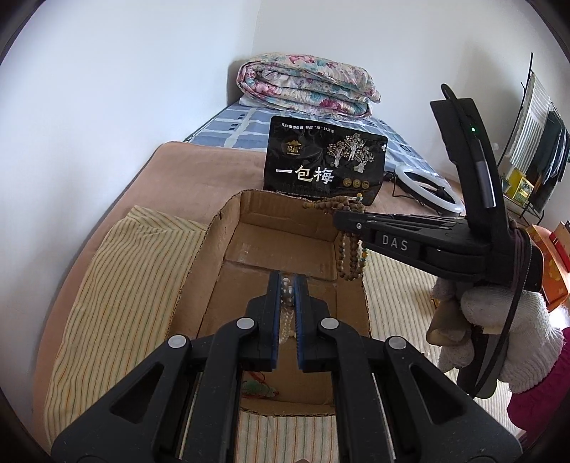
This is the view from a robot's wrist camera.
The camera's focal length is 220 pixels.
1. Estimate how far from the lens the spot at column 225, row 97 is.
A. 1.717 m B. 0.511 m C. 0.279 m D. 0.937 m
D
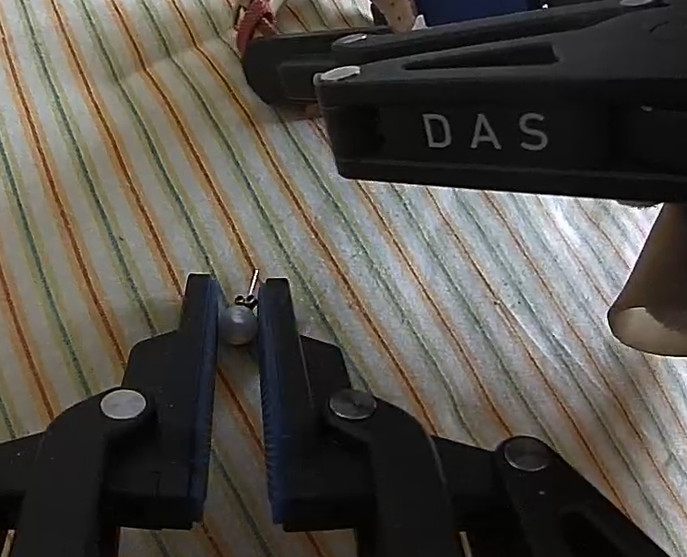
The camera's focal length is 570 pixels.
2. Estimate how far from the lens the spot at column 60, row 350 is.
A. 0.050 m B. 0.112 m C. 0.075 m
B
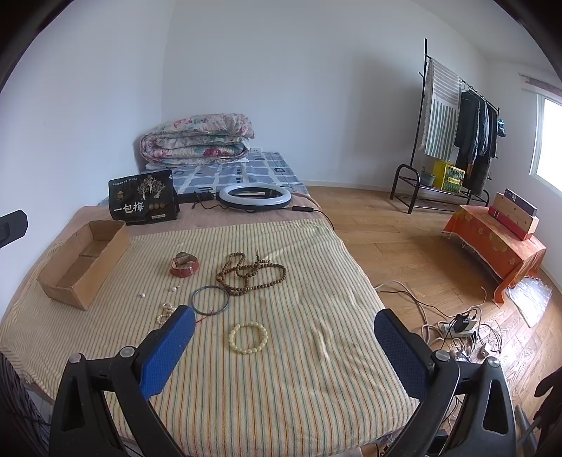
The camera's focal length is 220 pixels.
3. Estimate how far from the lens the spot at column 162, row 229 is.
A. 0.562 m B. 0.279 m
A
